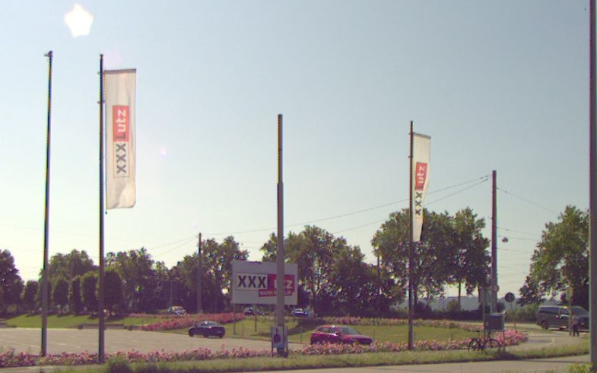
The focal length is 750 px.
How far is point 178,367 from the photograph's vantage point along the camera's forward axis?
2296cm

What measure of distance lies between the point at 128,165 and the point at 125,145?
741 mm

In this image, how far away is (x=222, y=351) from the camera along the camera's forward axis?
30.2 m

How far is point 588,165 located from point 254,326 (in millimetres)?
61317

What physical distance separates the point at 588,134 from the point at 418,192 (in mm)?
22424

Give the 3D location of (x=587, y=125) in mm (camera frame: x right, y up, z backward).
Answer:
(5655, 1086, -15691)

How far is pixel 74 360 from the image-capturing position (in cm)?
2238

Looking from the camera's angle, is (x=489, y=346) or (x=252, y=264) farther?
(x=252, y=264)

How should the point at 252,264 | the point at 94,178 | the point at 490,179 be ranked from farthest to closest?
the point at 252,264, the point at 490,179, the point at 94,178

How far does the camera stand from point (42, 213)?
33.2 meters

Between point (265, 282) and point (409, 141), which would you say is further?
point (265, 282)

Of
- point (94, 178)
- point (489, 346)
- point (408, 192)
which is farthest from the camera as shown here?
point (408, 192)

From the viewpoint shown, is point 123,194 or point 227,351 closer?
point 123,194

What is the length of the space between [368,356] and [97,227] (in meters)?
11.2

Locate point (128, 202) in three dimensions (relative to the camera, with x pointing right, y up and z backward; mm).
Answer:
(-6510, -549, -28210)

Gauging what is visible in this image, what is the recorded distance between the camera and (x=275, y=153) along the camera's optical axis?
32.2 m

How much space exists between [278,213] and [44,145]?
1134cm

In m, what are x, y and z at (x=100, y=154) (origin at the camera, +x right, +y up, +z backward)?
(-7.51, 1.18, -28.25)

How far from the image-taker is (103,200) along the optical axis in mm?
27933

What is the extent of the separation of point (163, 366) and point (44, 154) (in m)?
14.9

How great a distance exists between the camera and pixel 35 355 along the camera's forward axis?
84.1 ft

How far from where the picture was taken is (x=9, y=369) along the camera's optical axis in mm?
21892

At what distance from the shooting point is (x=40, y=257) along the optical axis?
108ft
